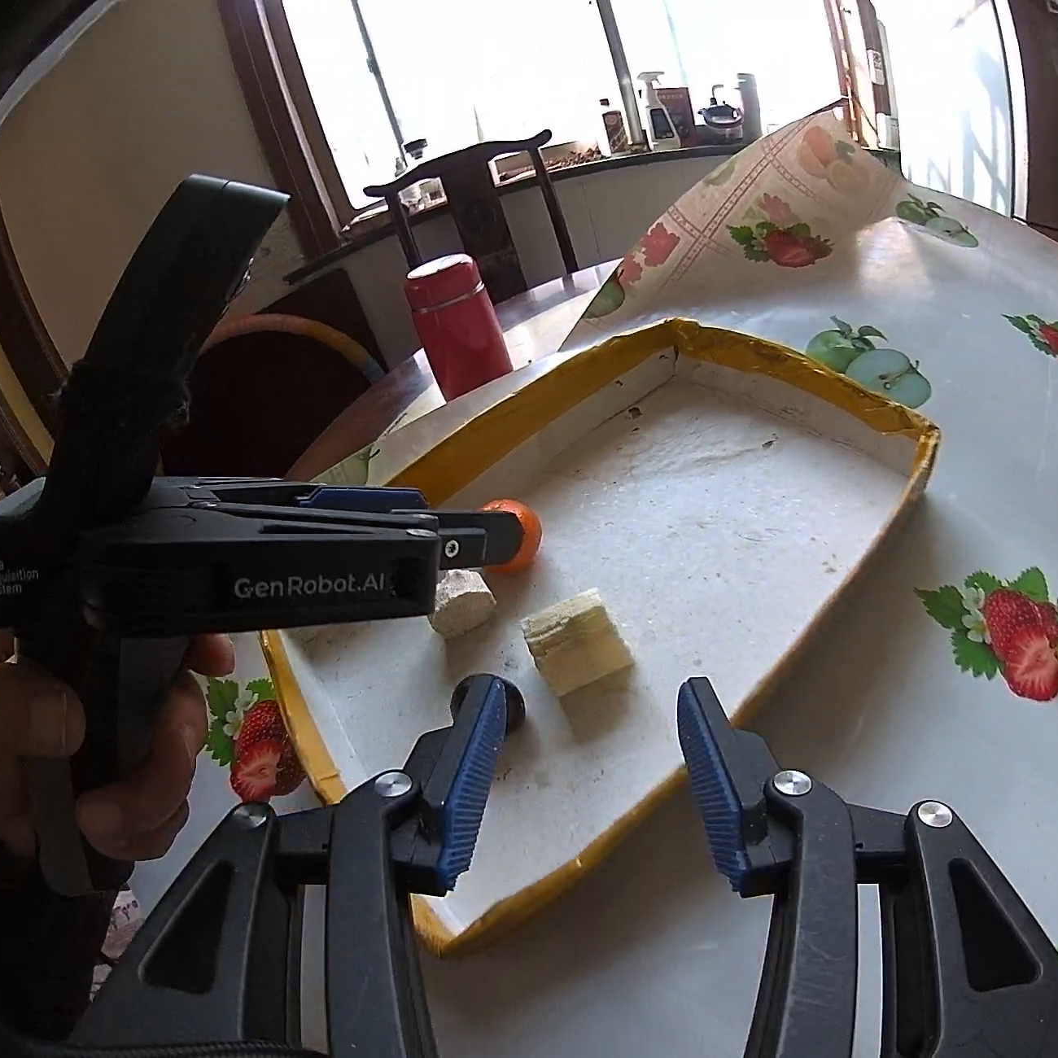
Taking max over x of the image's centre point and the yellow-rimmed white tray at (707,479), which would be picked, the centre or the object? The object.
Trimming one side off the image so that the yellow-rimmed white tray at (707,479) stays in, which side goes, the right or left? Left.
